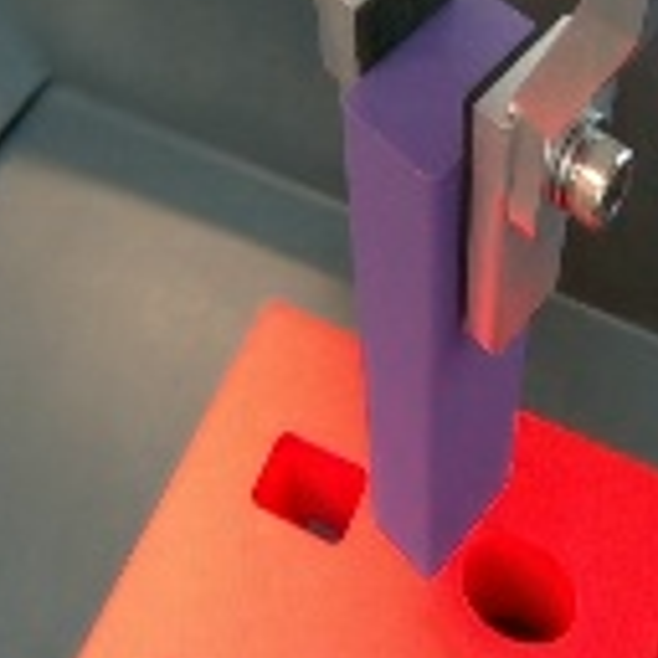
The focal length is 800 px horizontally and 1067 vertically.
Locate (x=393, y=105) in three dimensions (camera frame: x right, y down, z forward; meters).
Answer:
(0.010, -0.026, 0.127)

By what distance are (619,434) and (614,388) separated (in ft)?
0.059

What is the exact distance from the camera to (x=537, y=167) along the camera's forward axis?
0.112m

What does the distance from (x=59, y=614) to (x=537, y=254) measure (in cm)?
25.4

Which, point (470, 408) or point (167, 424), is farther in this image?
point (167, 424)

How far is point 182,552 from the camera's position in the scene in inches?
10.60

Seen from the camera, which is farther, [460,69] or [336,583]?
[336,583]

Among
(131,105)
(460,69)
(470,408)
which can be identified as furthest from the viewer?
(131,105)

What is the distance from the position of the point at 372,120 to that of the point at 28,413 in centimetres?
28.6

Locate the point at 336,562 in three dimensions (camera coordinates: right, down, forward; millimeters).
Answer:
(3, 57, 259)

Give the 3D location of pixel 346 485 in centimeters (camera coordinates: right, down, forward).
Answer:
(0.7, 4.2, 28.7)

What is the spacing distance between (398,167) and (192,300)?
274 mm

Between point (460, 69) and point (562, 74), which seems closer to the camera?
point (562, 74)

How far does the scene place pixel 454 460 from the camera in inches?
6.88

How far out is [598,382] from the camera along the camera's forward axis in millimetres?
335

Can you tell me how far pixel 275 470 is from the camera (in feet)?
0.946

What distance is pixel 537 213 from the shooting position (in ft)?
0.380

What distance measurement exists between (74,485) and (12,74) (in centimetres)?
20.7

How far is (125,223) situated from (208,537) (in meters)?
0.184

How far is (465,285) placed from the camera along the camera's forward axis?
14.2 cm

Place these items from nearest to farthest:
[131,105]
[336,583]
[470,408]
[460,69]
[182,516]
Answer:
[460,69]
[470,408]
[336,583]
[182,516]
[131,105]

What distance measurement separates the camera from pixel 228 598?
0.850ft

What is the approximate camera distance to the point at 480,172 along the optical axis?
0.395 ft
